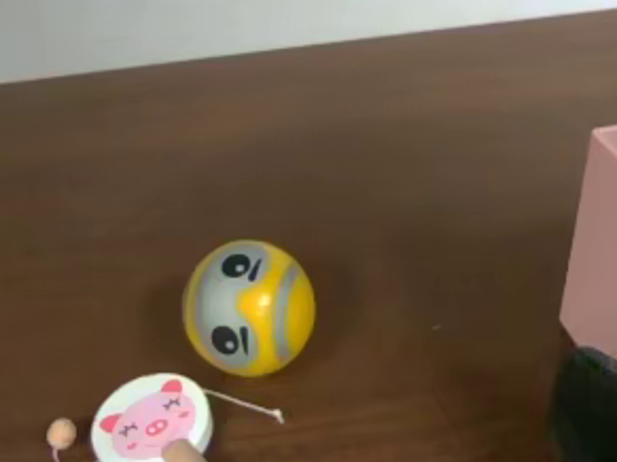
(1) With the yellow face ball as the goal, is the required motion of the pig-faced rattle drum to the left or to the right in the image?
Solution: Right.
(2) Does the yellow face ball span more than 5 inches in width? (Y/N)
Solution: N.
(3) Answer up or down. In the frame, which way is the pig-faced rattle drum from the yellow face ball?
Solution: Down.
